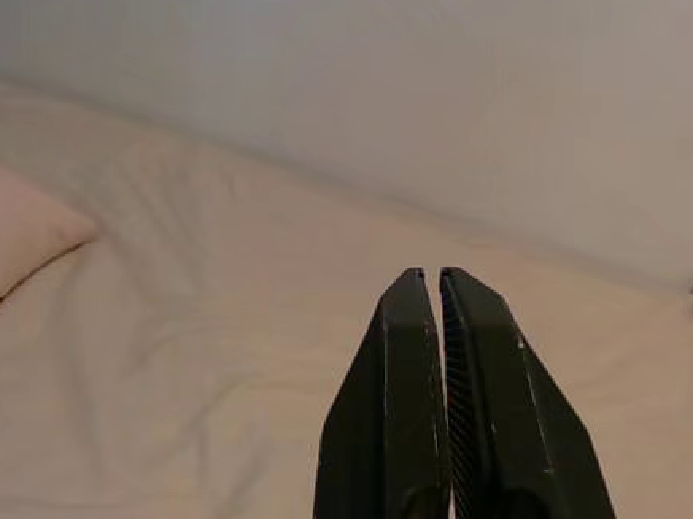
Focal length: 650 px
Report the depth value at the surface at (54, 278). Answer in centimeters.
66.6
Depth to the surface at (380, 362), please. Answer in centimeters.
8.3
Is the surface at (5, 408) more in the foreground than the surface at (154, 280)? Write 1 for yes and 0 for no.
1
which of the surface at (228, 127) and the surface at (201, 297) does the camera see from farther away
surface at (228, 127)
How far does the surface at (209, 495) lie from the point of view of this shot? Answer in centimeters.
52.2
